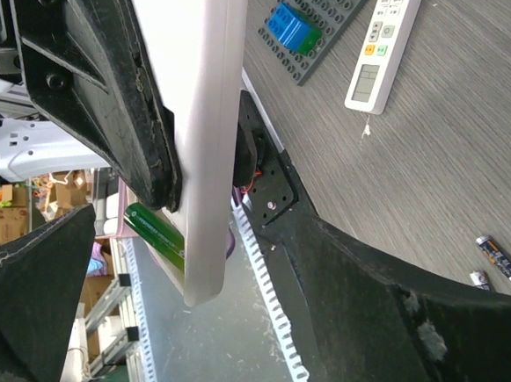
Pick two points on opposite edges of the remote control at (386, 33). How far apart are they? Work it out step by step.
True span ~ 3.7 cm
Edge pixels: (369, 27), (406, 40)
Span in pixels = sqrt((406 - 369)**2 + (40 - 27)**2) = 39 px
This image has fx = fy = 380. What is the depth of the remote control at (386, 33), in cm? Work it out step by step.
Distance from the camera = focal length * true span / span in pixels = 380 * 3.7 / 39 = 36.1 cm
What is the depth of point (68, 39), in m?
0.13
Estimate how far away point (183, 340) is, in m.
0.64
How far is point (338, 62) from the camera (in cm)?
43.2
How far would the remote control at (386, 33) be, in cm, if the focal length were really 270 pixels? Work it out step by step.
Distance from the camera = focal length * true span / span in pixels = 270 * 3.7 / 39 = 25.6 cm
